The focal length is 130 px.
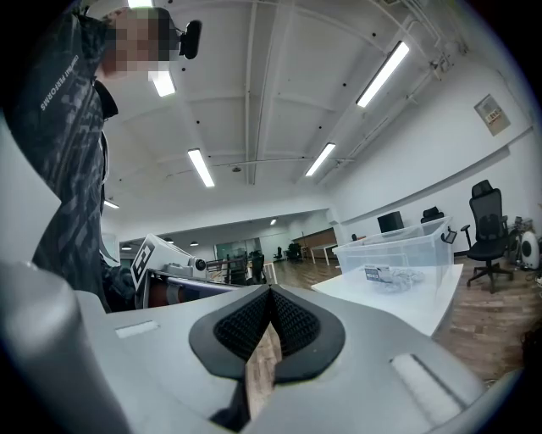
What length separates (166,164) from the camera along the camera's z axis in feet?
8.360

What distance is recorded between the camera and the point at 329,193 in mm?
4702

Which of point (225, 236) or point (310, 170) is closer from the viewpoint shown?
point (310, 170)

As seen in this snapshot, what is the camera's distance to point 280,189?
172.01 inches

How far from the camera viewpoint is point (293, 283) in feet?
10.598

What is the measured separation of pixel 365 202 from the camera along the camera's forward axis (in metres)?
3.161

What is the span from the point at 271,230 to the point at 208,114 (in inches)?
181.48

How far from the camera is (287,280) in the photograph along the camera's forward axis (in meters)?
3.520

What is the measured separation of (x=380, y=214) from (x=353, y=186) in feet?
3.902

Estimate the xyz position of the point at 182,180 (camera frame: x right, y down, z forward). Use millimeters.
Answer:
(-2705, -1202, 3353)

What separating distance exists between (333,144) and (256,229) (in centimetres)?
424.1

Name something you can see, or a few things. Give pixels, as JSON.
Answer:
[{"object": "bin", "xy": [398, 252]}]

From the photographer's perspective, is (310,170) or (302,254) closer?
(310,170)

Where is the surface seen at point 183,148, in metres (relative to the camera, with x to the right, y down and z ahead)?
(-1.969, -1.587, 2.318)

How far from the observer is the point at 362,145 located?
2565 mm

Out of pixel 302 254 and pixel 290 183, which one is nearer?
pixel 290 183

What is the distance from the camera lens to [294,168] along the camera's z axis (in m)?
3.923

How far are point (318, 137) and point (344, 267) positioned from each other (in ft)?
10.043
